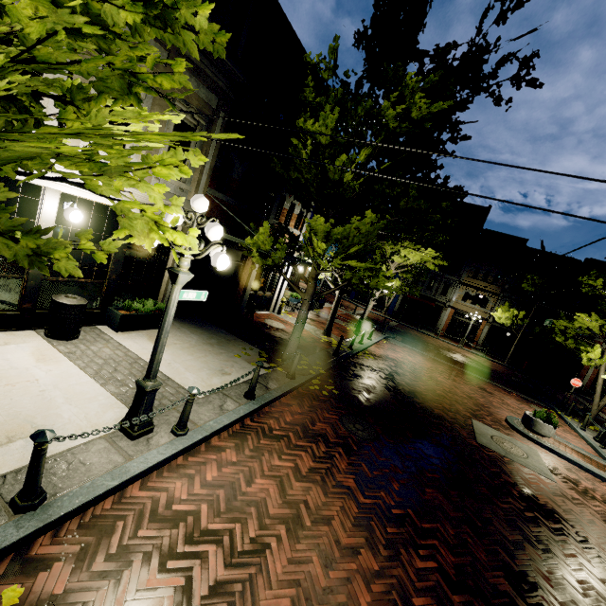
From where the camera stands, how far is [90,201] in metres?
6.50

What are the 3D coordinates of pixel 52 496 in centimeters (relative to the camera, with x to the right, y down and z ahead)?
(-277, 214, 336)

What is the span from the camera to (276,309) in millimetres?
15867

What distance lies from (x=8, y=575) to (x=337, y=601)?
327 cm

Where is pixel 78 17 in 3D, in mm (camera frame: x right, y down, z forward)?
(-1226, -1557, 1652)

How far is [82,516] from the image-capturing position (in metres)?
3.40

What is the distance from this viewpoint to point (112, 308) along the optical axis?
25.1 feet

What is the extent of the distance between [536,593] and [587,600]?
40.1 inches

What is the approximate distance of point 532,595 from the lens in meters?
4.46

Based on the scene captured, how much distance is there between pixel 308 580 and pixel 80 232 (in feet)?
14.3

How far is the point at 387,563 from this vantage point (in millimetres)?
4141

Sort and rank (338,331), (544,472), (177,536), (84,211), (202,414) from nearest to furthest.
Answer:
(177,536) < (202,414) < (84,211) < (544,472) < (338,331)

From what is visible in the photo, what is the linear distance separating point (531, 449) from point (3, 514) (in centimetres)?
1298

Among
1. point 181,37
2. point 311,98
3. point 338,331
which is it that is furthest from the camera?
point 338,331

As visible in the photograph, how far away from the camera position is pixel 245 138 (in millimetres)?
9695

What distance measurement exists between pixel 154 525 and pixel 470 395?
14.1 m

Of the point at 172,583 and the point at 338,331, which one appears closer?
the point at 172,583

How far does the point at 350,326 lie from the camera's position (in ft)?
64.5

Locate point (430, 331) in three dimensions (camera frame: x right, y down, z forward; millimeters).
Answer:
(13805, 3130, 32844)

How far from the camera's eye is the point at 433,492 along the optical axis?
600 centimetres

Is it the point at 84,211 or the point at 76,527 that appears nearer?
the point at 76,527

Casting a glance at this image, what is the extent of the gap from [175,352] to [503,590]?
753cm

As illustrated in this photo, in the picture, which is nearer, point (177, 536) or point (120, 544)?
point (120, 544)
